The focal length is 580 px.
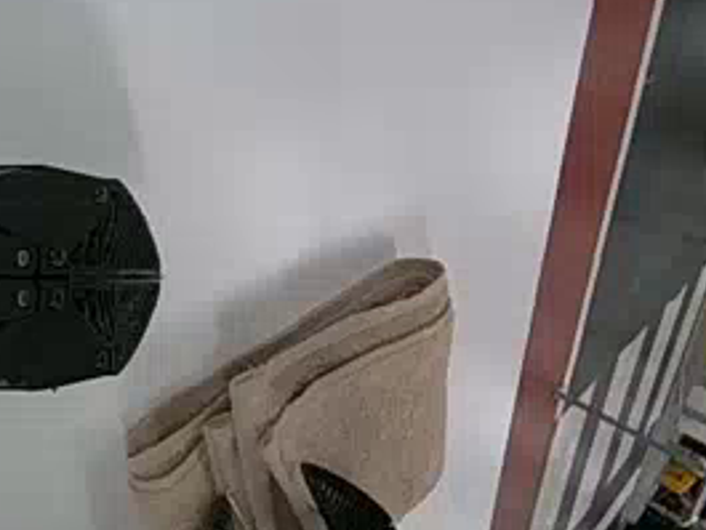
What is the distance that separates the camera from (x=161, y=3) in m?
0.214

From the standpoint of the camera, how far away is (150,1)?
21.2 centimetres

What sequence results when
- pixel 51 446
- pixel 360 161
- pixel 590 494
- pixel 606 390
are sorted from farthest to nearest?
1. pixel 590 494
2. pixel 606 390
3. pixel 360 161
4. pixel 51 446

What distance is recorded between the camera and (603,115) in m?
2.572

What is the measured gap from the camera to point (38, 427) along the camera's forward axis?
23.9cm

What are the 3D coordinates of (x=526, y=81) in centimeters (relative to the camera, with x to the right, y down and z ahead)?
(12.4, -13.2, 41.6)

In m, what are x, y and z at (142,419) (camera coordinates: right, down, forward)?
(-0.102, 0.075, 0.278)

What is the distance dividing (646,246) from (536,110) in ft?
12.300

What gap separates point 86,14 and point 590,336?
3752 mm

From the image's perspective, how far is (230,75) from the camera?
0.246 meters

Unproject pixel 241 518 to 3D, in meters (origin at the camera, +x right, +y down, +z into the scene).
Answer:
(-0.058, 0.130, 0.293)

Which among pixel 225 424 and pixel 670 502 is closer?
pixel 225 424

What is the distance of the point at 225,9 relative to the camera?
23.3 centimetres

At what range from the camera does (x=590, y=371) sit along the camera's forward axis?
150.47 inches

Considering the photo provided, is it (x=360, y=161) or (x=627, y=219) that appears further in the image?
(x=627, y=219)

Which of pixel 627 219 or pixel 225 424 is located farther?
pixel 627 219

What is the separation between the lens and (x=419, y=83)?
0.334m

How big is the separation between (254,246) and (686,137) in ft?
12.944

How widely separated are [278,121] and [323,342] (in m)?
0.115

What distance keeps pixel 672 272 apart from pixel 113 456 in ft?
16.414

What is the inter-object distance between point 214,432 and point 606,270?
3.425m

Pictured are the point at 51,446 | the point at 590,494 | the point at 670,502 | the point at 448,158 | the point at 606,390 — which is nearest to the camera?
the point at 51,446

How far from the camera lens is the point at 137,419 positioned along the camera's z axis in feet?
0.906
